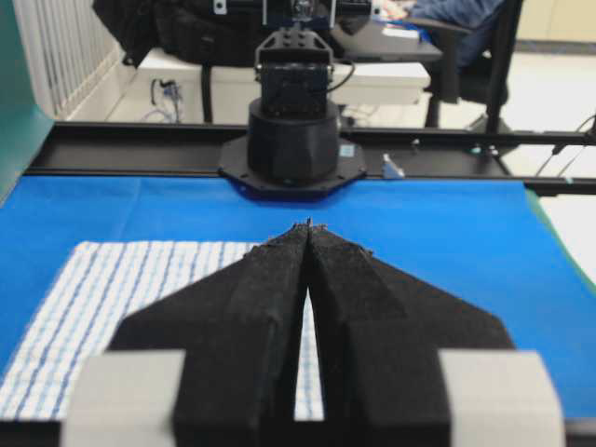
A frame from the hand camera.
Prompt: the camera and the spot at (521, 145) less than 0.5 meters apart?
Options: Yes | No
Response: No

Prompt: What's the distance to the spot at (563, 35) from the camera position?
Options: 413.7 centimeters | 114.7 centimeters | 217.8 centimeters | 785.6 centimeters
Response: 413.7 centimeters

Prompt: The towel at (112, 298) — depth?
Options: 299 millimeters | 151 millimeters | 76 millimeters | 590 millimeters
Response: 590 millimeters

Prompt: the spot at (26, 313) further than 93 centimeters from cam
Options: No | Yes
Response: No

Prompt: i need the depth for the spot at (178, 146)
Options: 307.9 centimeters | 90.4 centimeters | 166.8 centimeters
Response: 90.4 centimeters

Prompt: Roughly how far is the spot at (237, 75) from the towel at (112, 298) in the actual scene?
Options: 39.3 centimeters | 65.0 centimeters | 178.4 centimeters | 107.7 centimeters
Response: 107.7 centimeters

